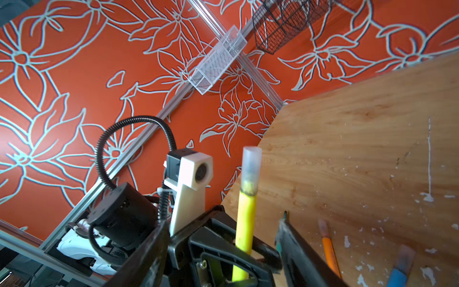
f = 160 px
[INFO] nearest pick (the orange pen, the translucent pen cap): translucent pen cap
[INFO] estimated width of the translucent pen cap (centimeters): 1.4
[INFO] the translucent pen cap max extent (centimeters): 3.7
